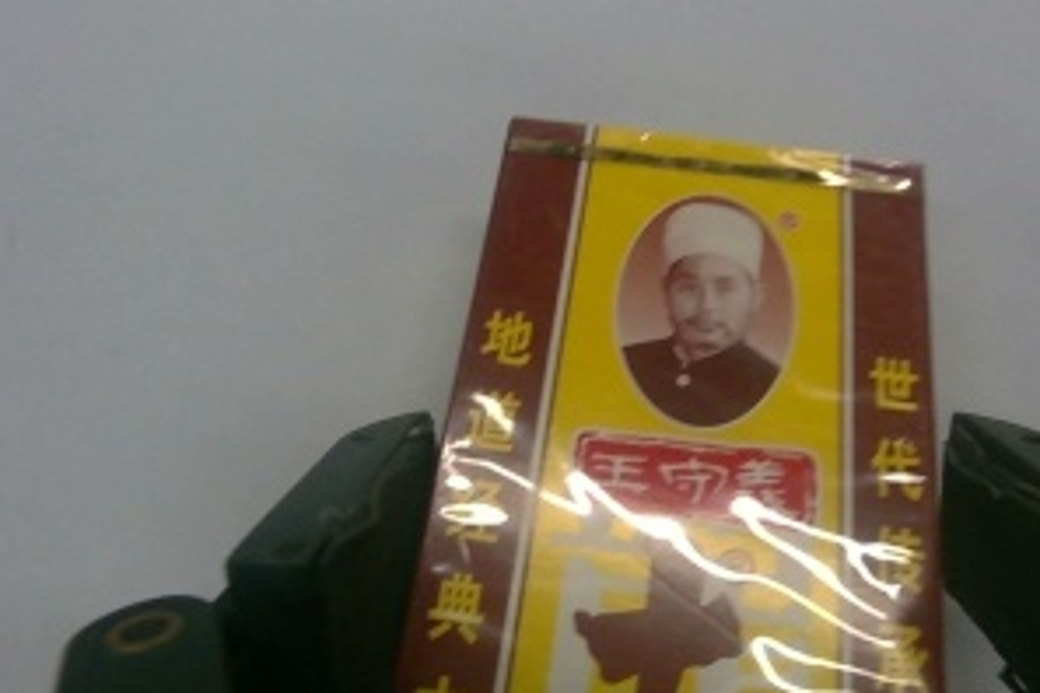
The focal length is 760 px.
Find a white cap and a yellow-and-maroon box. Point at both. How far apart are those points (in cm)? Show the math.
White cap: pixel (709, 229), depth ~ 9.2 cm
Yellow-and-maroon box: pixel (670, 677), depth ~ 7.4 cm
Gap in the image plane ~ 4.8 cm
Depth gap = 9.2 - 7.4 = 1.8 cm
Straight-line distance = sqrt(gap in the image plane**2 + depth gap**2) = sqrt(4.8**2 + 1.8**2) = 5.1 cm
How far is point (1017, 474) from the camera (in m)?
0.080
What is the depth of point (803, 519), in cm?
8.0
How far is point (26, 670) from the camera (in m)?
0.101
